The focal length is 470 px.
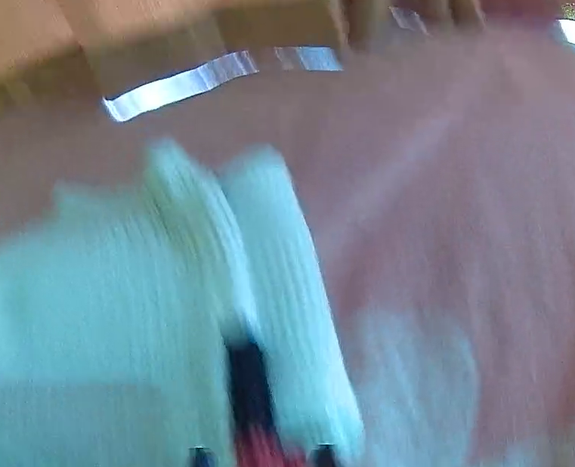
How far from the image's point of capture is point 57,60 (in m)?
0.480

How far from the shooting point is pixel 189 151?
0.362 metres

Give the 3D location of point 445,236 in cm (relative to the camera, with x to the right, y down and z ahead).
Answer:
(9.0, -0.1, 26.1)

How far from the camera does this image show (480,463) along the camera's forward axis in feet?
0.542

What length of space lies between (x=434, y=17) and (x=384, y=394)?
1.397 feet

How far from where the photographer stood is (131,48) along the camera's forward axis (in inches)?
16.65

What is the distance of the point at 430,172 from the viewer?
0.302m

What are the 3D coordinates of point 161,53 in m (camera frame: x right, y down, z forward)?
(-0.120, -0.186, 0.436)

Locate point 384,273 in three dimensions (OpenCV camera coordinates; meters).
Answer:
(0.052, 0.020, 0.248)

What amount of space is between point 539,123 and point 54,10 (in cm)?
48.5

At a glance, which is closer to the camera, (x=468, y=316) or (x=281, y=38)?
(x=468, y=316)

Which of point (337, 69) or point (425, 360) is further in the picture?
point (337, 69)

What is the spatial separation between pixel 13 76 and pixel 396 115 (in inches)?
17.20

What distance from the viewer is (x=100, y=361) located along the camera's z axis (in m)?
0.172

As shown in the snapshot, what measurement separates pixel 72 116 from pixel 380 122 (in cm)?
31.8

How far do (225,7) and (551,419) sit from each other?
1.411 feet

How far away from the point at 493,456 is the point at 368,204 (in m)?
0.166

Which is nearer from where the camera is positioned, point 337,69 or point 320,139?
point 320,139

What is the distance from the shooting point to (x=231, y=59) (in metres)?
0.466

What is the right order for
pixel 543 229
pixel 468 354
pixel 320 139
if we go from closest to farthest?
1. pixel 468 354
2. pixel 543 229
3. pixel 320 139

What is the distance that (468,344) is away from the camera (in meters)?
0.210

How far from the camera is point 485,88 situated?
0.373 m

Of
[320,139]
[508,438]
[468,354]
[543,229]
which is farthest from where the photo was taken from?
[320,139]
